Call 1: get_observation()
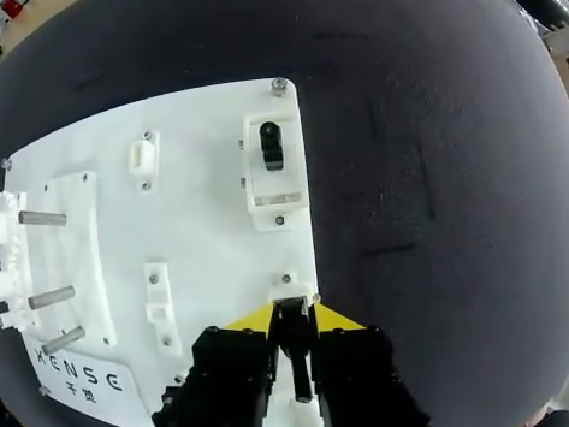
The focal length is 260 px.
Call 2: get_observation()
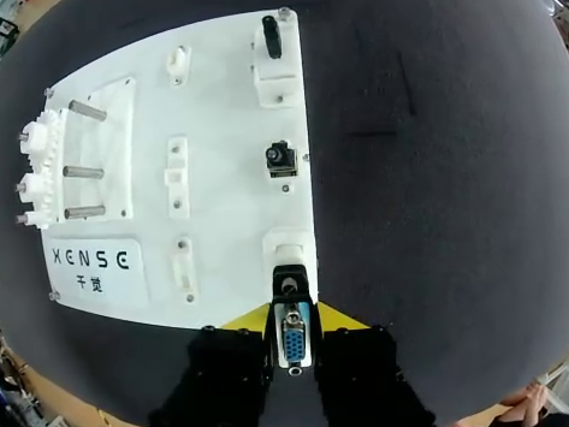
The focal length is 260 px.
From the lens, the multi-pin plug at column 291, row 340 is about ten centimetres away.
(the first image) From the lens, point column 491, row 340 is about fifteen centimetres away.
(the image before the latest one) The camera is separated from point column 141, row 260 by fourteen centimetres.
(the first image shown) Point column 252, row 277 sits fourteen centimetres from the camera.
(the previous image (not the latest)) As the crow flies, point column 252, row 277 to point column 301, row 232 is four centimetres.
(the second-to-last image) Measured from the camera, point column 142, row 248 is fourteen centimetres away.
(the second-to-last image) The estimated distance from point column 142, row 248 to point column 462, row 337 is twenty-four centimetres.
